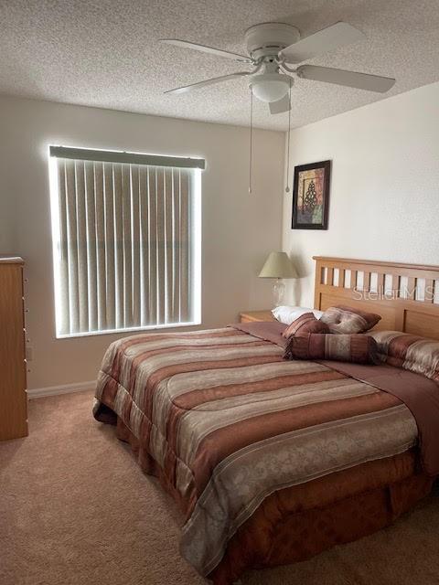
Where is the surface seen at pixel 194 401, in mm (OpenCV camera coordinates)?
(-121, 526, 2123)

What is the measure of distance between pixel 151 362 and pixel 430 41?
2325 mm

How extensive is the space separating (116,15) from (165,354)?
1.84m

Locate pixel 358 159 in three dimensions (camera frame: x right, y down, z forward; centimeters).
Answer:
(114, -109, 361)

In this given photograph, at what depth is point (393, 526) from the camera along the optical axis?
213 centimetres

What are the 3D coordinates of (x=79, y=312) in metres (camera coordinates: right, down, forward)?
(-1.22, 0.17, 3.84)

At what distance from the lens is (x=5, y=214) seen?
11.3 feet

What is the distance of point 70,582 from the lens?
1.79 m

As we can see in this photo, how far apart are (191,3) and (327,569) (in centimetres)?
252

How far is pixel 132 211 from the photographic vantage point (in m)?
3.91

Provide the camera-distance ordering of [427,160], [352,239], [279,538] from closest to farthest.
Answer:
[279,538], [427,160], [352,239]

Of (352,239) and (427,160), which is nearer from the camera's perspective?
(427,160)

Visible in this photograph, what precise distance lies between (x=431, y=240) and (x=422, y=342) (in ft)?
2.69

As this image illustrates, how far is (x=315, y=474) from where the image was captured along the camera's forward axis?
1.78m

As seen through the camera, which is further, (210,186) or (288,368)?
(210,186)

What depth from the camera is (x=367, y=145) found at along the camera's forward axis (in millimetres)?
3525

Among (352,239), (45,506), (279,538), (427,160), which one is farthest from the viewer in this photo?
(352,239)

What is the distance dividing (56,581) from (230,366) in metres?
1.31

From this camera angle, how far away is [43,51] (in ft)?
8.14

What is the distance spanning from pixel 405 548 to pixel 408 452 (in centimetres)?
41

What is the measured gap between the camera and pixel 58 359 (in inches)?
149

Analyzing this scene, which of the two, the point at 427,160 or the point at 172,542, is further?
the point at 427,160

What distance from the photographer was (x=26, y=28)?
2195 millimetres
